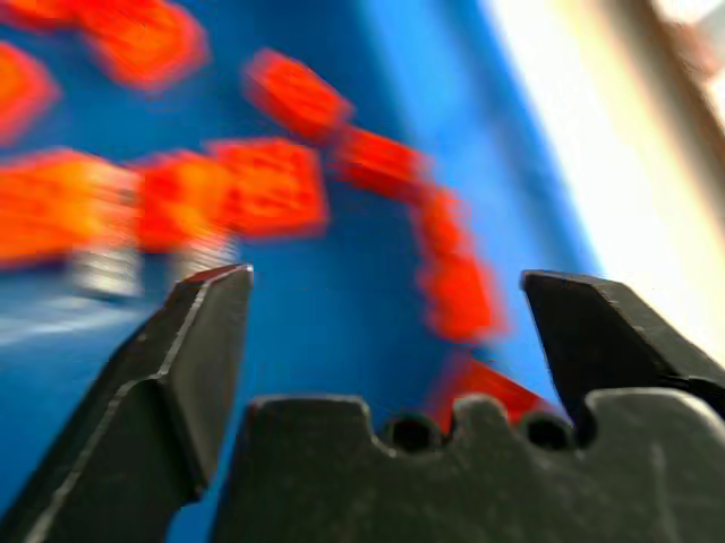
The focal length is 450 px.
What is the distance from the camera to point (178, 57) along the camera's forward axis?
0.182 meters

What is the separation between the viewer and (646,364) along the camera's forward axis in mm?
64

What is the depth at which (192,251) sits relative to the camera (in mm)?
152

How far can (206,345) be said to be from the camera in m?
0.073

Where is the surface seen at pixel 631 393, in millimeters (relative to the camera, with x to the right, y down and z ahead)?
(34, 15, 55)

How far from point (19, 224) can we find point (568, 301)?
15.9 centimetres

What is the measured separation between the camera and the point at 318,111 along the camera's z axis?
179mm

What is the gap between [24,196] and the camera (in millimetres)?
142

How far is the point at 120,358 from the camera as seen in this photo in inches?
2.51

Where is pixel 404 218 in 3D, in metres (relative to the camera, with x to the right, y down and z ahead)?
(0.020, -0.022, 0.190)

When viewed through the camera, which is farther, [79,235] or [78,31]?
[78,31]

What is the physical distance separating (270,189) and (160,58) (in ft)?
0.244

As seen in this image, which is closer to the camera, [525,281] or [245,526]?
[245,526]

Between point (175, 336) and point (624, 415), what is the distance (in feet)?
0.200

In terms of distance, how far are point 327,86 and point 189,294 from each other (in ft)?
0.495

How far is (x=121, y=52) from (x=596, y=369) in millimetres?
189

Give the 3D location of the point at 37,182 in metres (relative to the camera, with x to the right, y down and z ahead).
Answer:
(-0.103, -0.029, 0.143)

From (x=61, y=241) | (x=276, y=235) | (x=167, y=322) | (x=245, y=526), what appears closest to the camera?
(x=245, y=526)

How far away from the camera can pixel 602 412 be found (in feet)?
0.172

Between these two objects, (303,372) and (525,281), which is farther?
(303,372)

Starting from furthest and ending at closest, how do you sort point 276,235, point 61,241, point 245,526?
1. point 276,235
2. point 61,241
3. point 245,526

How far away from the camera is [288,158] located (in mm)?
167

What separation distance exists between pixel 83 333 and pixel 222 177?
70 mm
